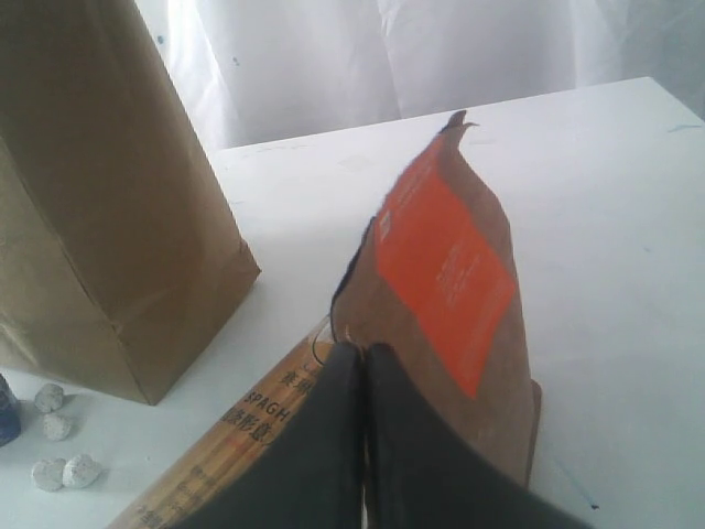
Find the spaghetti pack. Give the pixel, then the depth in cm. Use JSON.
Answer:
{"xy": [237, 440], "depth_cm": 30.6}

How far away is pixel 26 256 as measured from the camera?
12.94 inches

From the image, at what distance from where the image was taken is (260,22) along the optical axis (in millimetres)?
755

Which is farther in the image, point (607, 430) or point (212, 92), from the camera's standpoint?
point (212, 92)

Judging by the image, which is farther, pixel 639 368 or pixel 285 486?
pixel 639 368

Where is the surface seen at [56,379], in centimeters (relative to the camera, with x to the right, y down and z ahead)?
(-22.3, 10.6, 41.5)

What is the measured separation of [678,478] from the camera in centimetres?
26.1

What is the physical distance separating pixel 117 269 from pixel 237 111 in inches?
21.01

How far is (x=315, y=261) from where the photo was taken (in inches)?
18.95

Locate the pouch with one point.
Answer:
(451, 287)

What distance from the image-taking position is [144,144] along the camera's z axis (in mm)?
334

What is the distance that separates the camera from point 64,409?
1.258ft

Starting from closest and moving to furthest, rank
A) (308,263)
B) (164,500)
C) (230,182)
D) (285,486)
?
(285,486)
(164,500)
(308,263)
(230,182)

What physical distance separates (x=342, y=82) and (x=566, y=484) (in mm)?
636

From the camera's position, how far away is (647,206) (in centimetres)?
45.3

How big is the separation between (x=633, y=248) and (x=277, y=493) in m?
0.41

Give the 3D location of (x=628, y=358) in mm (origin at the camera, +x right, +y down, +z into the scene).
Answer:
(165, 71, 326)

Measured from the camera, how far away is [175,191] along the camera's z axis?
366 millimetres

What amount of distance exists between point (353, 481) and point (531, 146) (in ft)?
1.86
